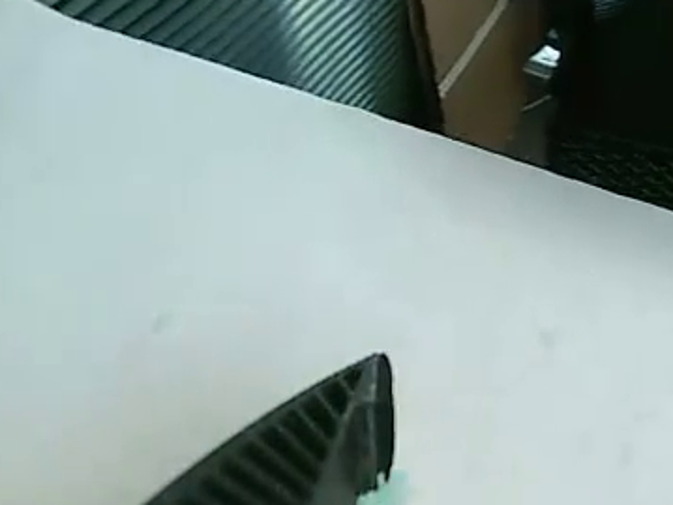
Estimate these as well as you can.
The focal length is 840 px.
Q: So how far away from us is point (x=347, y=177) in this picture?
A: Approx. 56.8cm
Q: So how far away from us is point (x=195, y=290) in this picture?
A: Approx. 52.4cm
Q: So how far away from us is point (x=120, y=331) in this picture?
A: Approx. 51.1cm
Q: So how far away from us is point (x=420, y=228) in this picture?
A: Approx. 53.0cm
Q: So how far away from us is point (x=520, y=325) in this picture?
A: Approx. 47.2cm
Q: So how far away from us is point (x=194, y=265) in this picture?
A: Approx. 53.7cm
